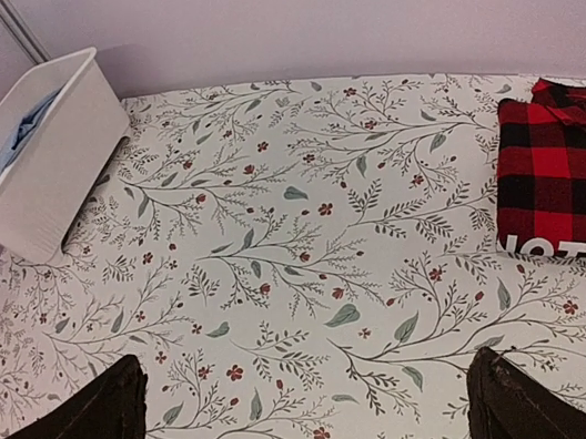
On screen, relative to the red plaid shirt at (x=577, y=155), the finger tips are lower.
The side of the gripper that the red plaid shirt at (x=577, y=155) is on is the right.
